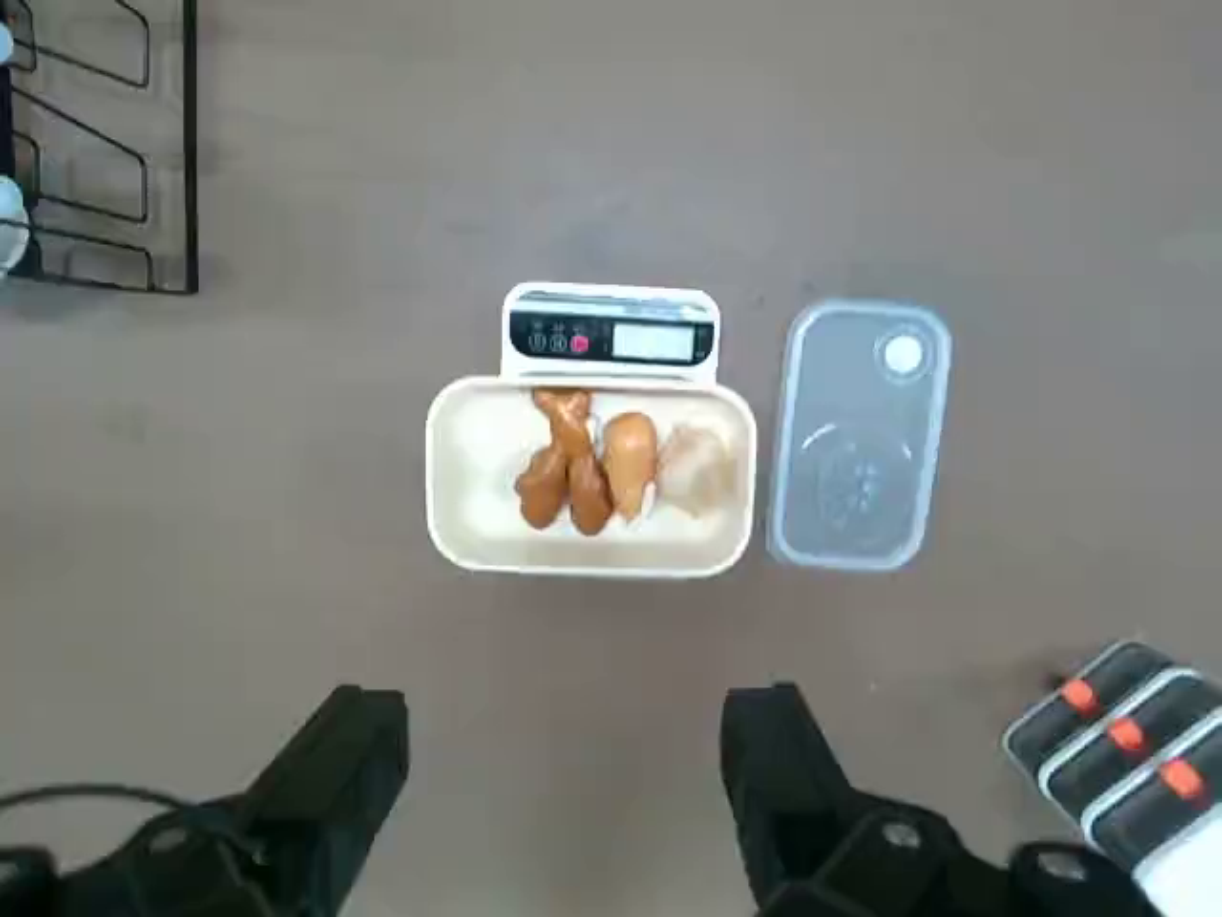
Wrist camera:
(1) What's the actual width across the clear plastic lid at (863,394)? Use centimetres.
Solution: 11.7
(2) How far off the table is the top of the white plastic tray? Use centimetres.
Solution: 8.9
